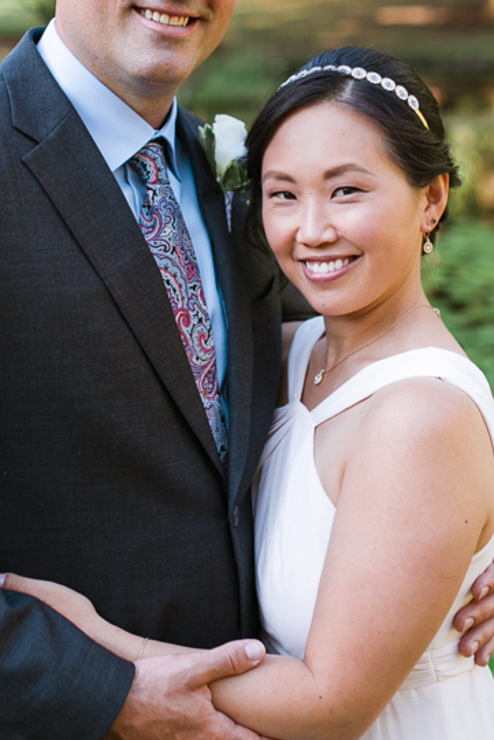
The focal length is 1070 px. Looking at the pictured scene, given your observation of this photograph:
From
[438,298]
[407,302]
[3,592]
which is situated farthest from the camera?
[438,298]

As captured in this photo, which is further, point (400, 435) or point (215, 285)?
point (215, 285)

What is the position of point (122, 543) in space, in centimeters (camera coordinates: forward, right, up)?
(153, -18, -24)

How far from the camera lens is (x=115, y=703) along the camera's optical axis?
4.56 ft

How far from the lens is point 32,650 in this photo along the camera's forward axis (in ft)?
4.42

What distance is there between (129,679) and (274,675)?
203 millimetres

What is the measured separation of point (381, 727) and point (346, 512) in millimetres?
387

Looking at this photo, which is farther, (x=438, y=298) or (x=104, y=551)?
(x=438, y=298)

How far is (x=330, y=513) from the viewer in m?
1.59

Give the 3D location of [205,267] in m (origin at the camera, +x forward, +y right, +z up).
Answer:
(1.76, -0.07, 0.17)

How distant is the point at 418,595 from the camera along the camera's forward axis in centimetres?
146

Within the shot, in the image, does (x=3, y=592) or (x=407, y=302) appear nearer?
(x=3, y=592)

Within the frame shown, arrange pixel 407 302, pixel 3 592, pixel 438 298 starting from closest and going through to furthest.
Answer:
pixel 3 592 → pixel 407 302 → pixel 438 298

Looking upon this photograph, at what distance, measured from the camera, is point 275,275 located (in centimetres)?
190

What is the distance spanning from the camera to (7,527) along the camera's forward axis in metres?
1.49

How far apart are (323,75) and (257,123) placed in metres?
0.14

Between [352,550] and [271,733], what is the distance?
27cm

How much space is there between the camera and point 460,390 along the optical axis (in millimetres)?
1519

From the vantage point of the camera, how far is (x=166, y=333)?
1.52 meters

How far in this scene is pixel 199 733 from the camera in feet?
4.75

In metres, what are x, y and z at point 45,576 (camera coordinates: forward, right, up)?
(1.51, -0.28, -0.29)

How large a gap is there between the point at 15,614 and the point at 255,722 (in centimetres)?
36

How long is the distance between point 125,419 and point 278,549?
339 mm
